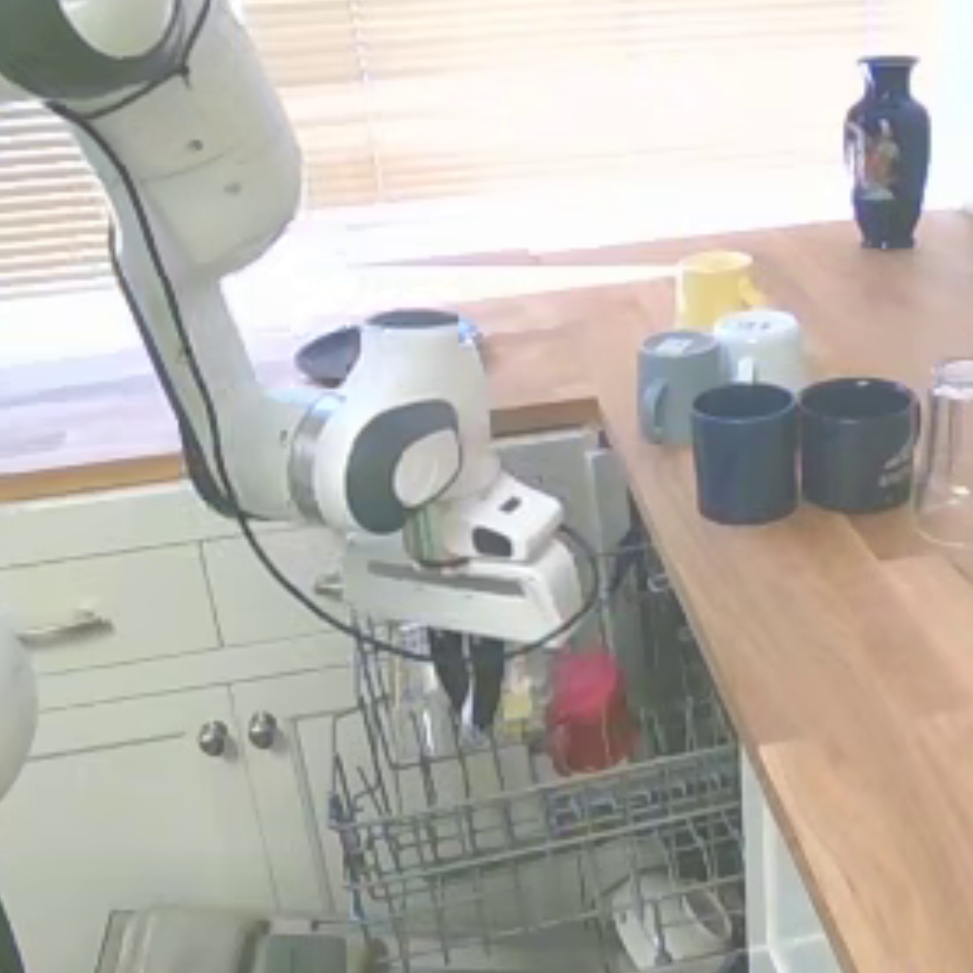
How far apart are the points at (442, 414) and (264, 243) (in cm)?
19.8
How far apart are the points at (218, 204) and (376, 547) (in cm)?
38.1
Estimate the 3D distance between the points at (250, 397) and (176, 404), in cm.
4.8
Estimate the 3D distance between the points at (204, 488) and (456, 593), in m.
0.21
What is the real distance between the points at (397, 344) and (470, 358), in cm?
6.2
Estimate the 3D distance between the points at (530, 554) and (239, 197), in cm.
36.3
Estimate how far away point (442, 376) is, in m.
0.96
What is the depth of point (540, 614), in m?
1.02
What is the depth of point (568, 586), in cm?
103.0
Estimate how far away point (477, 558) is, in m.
1.01
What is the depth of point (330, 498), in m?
0.90
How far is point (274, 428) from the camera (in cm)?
91.1
